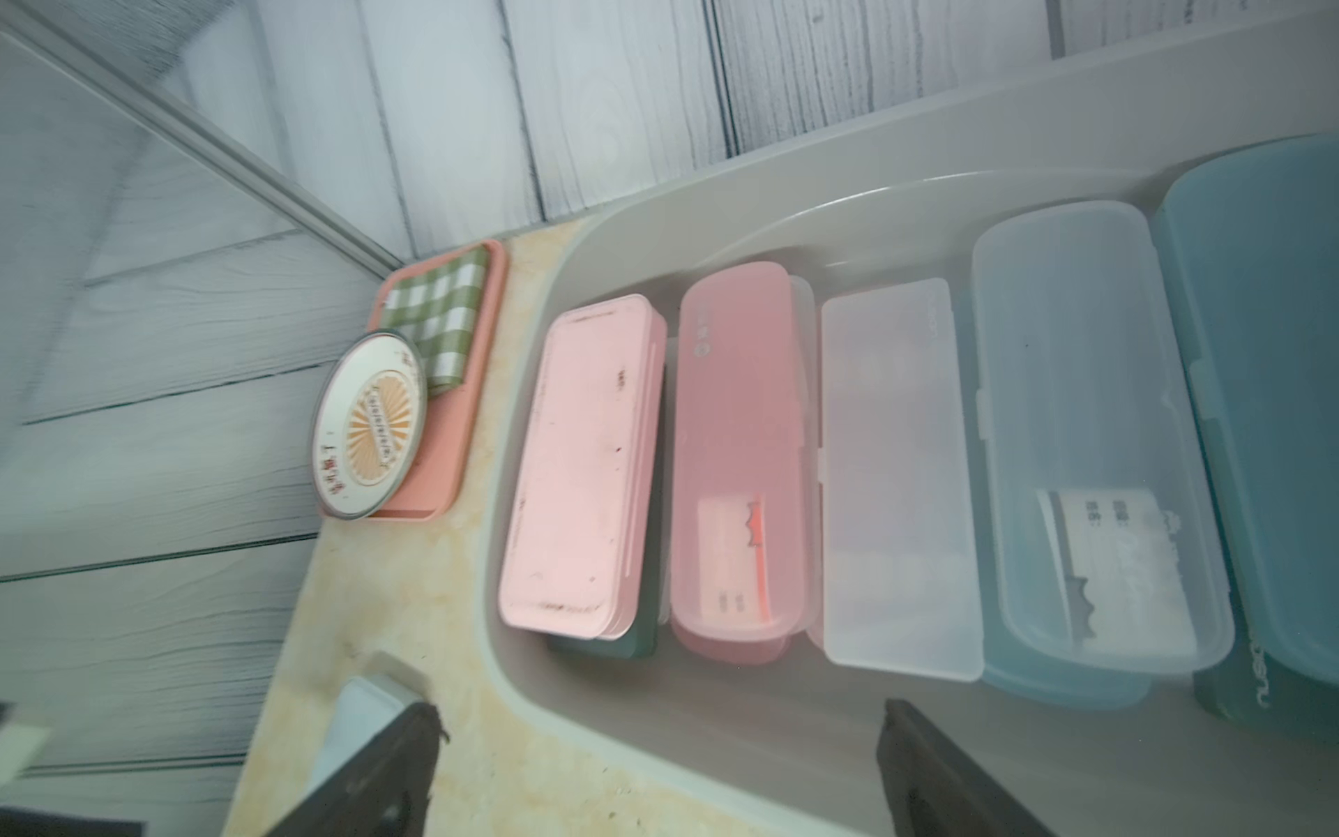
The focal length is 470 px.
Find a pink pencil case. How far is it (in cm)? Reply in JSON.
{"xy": [588, 457], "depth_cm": 27.8}
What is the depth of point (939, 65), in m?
0.323
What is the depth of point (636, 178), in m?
0.477
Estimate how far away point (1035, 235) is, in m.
0.250
